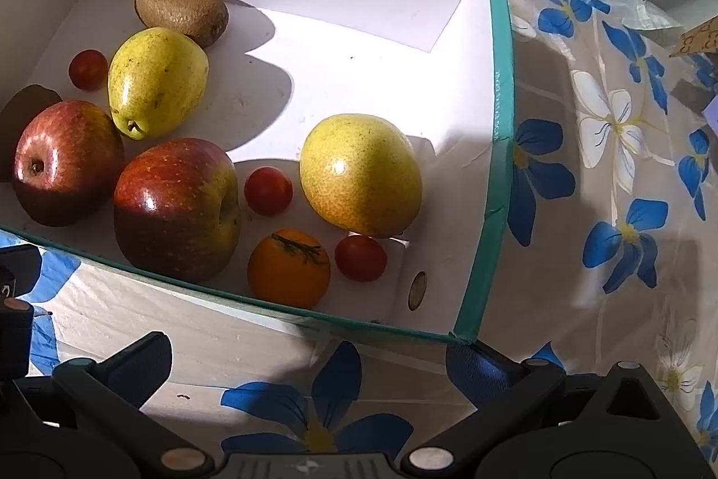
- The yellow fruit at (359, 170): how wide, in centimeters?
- Around 6.0 centimeters across.
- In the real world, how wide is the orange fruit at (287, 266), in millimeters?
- Roughly 40 millimeters.
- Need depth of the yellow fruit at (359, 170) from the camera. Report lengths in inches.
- Close to 7.6 inches.
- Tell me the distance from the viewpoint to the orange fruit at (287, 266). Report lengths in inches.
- Roughly 7.8 inches from the viewpoint.
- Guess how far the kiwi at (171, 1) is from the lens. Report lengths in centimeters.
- Approximately 22.6 centimeters.
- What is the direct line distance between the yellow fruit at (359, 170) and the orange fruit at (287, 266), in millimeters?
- About 56 millimeters.
